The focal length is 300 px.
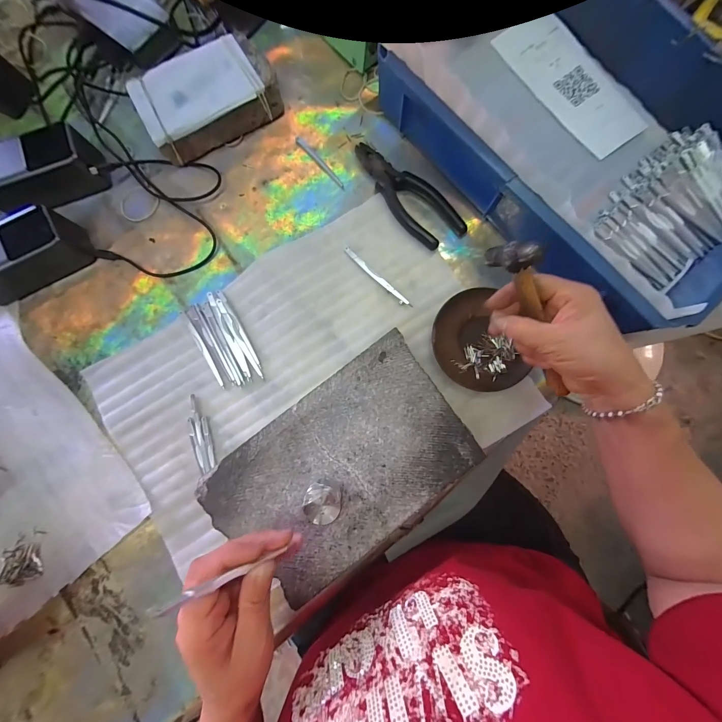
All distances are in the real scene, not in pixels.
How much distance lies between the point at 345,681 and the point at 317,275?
1.193 ft

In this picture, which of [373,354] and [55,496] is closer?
[373,354]

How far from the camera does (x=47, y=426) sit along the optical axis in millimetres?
346

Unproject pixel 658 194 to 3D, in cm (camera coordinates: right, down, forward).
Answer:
(33.3, -18.6, 33.9)

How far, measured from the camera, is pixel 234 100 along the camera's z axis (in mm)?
358

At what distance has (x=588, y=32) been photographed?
384 mm

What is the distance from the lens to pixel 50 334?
0.36 m

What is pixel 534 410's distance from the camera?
1.124 feet

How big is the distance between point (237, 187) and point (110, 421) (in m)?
0.32

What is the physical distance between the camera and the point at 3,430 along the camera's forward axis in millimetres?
347

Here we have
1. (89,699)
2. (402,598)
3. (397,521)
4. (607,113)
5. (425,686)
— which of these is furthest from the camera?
(607,113)

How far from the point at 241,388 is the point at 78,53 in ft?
1.62

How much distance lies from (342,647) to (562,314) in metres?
0.32

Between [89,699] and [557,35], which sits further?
[557,35]

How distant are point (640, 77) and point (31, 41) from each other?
79.1 centimetres

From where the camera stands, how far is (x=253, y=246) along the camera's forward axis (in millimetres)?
370

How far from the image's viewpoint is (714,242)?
0.34 meters

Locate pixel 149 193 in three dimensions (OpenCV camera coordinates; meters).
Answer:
(-0.263, -0.209, 0.377)

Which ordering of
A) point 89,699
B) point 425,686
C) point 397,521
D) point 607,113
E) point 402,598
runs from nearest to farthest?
point 425,686 → point 402,598 → point 397,521 → point 89,699 → point 607,113

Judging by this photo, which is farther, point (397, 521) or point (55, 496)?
point (55, 496)

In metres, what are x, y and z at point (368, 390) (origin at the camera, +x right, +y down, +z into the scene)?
(0.007, 0.029, 0.295)

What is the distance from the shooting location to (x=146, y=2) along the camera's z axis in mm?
380

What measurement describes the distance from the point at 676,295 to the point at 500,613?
37.8cm
